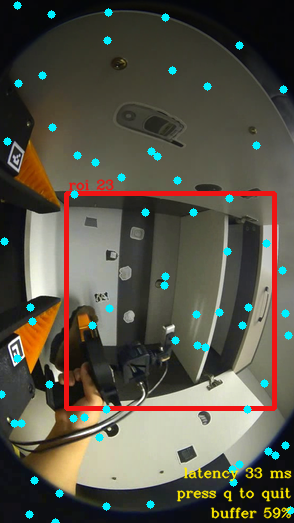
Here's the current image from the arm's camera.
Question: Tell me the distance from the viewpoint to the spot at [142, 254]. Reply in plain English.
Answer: I'd estimate 54.5 cm.

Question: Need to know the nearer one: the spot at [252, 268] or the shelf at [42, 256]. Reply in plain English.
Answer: the shelf at [42, 256]

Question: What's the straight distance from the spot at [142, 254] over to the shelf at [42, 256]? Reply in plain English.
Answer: Roughly 34.1 cm.

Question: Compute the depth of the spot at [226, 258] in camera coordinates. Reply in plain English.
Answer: Roughly 52.2 cm from the viewpoint.

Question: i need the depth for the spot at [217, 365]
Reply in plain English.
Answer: Looks like 44.0 cm.

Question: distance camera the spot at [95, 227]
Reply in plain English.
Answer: The spot at [95, 227] sits about 50.0 cm away.

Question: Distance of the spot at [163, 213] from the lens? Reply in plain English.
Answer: Its depth is about 52.8 cm.

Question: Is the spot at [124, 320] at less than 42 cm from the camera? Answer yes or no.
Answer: No.

